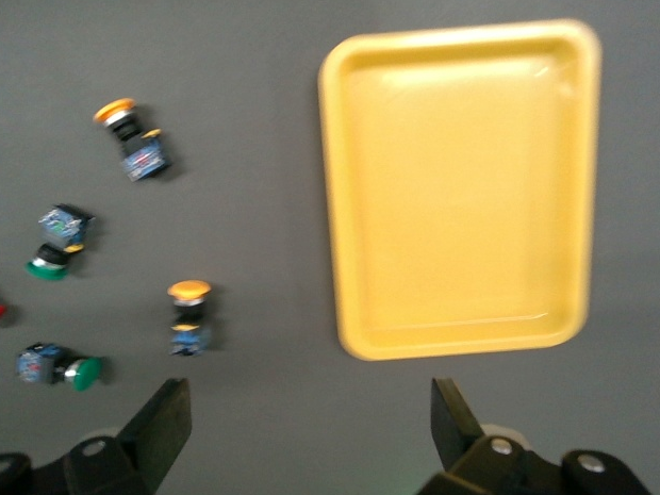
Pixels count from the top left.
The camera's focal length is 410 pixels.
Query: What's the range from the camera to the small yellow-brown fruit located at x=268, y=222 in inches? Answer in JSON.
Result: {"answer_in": null}
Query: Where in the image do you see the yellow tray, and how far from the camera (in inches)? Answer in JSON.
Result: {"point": [466, 192], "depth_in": 17.5}
